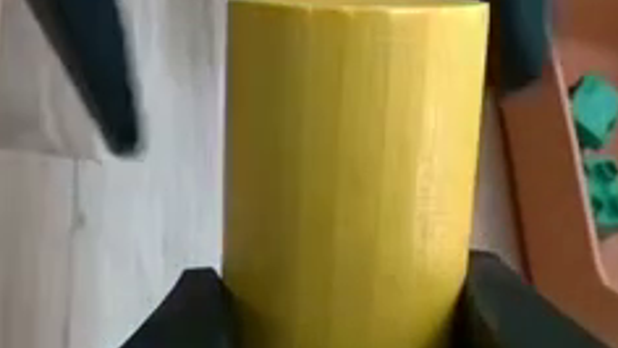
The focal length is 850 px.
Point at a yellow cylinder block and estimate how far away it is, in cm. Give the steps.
Location: (352, 213)
Edges: (224, 256), (468, 267)
Size in pixels = √((468 − 224)² + (267 − 256)²) = 244 px
True size ≈ 2.7 cm
Depth = focal length × true size / size in pixels = 850 × 2.7 / 244 = 9.4 cm
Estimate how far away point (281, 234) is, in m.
0.091
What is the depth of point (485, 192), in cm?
36.9
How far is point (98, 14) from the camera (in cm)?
11.1
